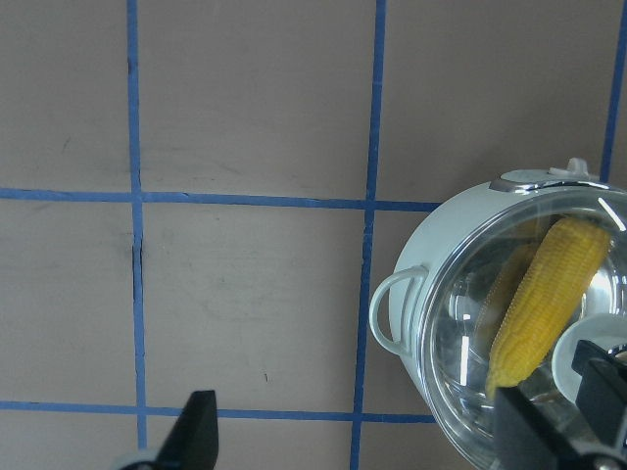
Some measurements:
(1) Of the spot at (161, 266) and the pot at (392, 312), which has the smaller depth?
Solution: pot at (392, 312)
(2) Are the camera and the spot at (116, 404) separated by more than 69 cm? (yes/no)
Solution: no
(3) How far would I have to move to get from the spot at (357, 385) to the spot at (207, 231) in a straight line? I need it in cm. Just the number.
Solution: 23.4
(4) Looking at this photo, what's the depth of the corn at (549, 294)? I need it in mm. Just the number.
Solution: 391
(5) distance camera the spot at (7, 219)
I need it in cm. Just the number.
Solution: 46.8
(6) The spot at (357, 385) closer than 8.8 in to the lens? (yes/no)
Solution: no
